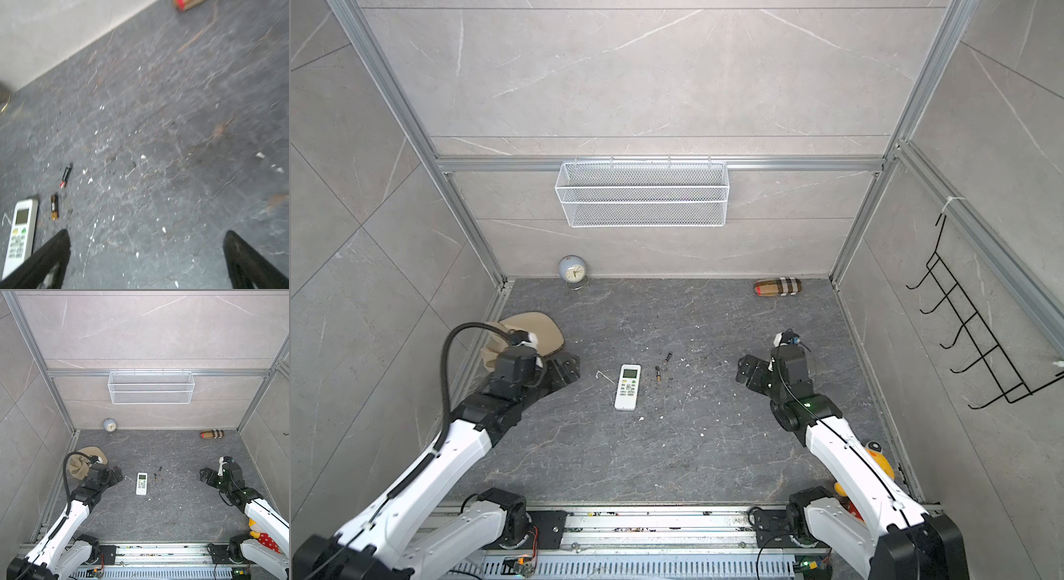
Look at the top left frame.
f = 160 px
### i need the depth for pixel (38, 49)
Maybe 475 millimetres.

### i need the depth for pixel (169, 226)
Maybe 218 millimetres.

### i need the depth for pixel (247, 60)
Maybe 241 millimetres.

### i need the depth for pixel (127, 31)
Maybe 392 millimetres.

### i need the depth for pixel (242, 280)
Maybe 77 millimetres.

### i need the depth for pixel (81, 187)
Maybe 306 millimetres.

